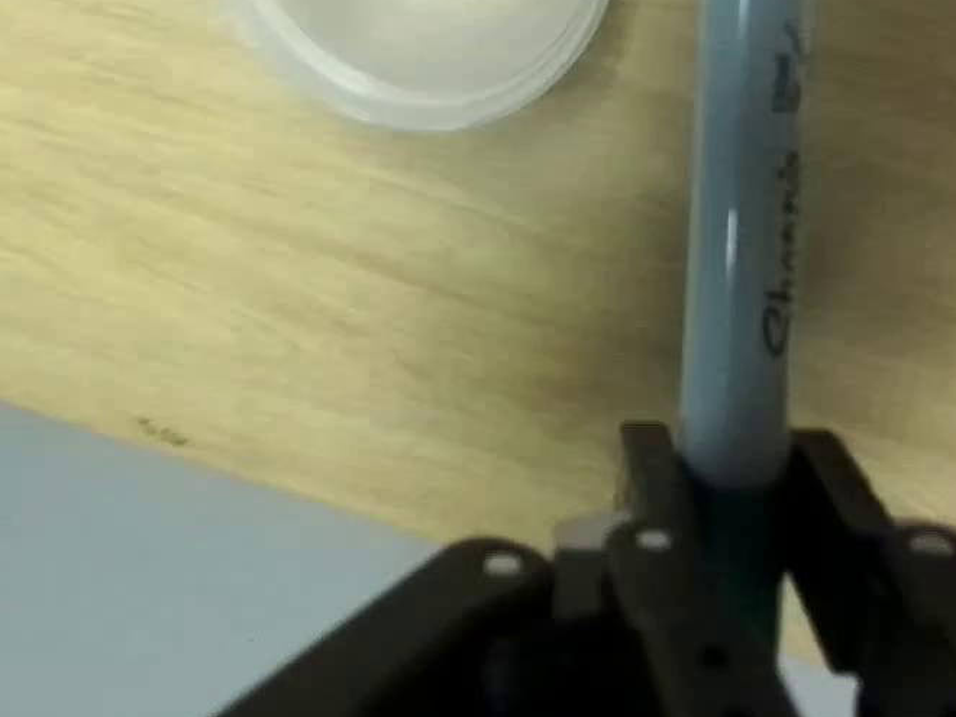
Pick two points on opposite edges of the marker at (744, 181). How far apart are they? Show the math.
Physical size: about 1.4 cm
Endpoints: (692, 179), (797, 185)
Size in pixels = sqrt((797 - 692)^2 + (185 - 179)^2) = 105 px
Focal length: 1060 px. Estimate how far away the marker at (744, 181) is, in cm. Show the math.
Distance from the camera = focal length * physical size / size in pixels = 1060 * 1.4 / 105 = 14.1 cm
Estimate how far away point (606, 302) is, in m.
0.423
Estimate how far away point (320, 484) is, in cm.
50.8
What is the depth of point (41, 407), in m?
0.512
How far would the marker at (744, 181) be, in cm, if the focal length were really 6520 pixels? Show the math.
Distance from the camera = focal length * physical size / size in pixels = 6520 * 1.4 / 105 = 86.9 cm
